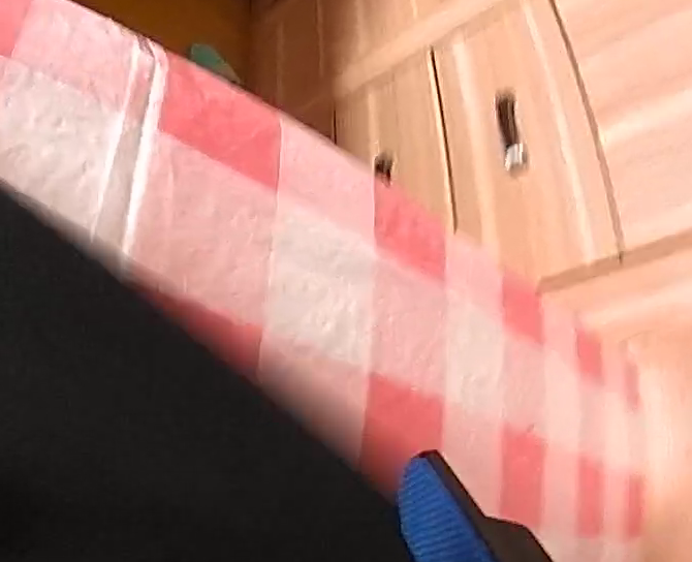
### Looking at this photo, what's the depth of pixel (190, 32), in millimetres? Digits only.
1260

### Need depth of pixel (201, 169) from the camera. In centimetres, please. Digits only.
23.5

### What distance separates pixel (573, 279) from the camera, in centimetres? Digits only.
65.9

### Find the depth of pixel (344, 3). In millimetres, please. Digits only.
1125

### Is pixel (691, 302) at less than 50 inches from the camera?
Yes

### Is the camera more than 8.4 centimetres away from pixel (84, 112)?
Yes

